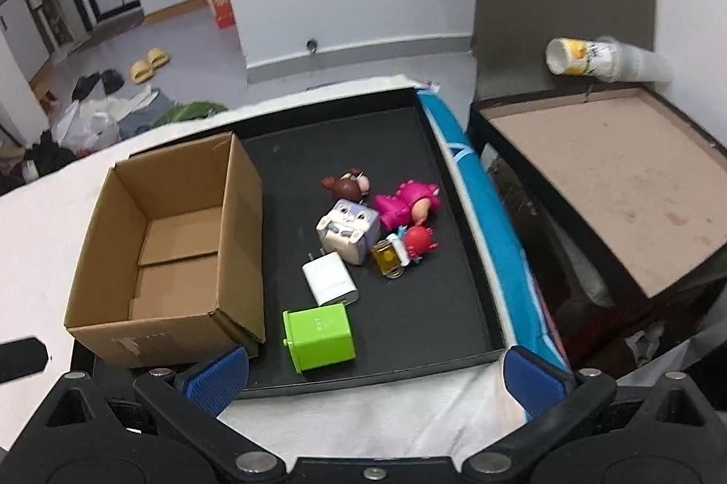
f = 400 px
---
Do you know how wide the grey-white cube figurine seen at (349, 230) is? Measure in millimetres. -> Around 56 mm across.
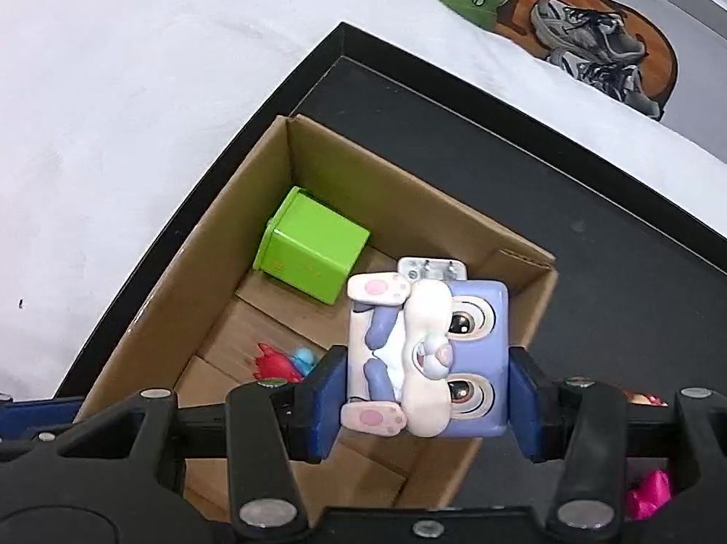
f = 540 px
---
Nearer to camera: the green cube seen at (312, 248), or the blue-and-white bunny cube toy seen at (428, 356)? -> Should be the blue-and-white bunny cube toy.
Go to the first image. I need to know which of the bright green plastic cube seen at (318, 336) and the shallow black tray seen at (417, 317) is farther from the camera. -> I think the shallow black tray.
